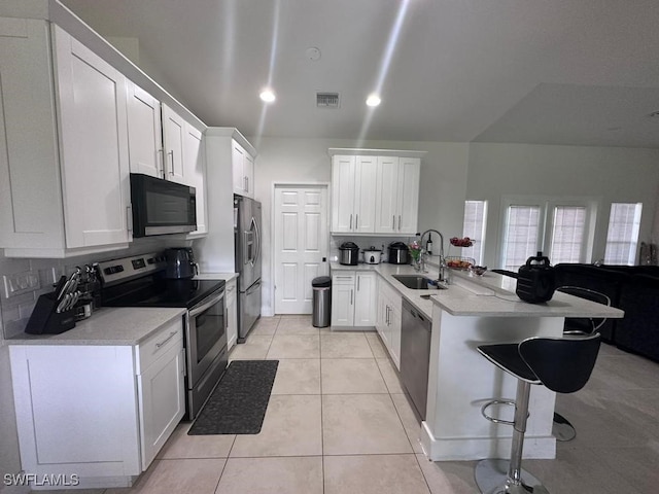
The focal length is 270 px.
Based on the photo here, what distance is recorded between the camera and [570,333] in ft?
5.78

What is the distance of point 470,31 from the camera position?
2.50 metres

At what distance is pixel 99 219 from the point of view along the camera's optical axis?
1555 mm

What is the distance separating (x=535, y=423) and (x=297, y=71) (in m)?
3.74

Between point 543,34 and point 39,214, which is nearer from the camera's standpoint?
point 39,214

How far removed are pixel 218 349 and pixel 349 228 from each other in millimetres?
2290

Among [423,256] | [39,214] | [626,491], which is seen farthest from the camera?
[423,256]

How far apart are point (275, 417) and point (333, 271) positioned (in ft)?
6.35

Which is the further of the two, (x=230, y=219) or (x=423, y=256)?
(x=423, y=256)

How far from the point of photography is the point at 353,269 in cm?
372

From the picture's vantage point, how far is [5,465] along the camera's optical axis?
1401 millimetres

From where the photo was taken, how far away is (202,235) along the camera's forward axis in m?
2.96

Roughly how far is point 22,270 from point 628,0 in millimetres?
4701

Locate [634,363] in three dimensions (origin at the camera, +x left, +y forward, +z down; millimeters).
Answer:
(-3410, 3020, 1305)

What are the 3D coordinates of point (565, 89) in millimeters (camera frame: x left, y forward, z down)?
(-2871, 3285, -1921)

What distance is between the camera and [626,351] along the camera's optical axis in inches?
129

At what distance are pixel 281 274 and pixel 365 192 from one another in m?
1.84

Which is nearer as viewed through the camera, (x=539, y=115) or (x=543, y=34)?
(x=543, y=34)

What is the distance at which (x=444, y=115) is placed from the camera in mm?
3717

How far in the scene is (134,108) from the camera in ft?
6.06

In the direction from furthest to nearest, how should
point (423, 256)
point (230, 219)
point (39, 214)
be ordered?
point (423, 256)
point (230, 219)
point (39, 214)

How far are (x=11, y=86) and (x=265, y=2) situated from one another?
1885 mm

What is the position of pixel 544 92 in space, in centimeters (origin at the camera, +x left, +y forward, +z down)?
(-265, 334, -191)
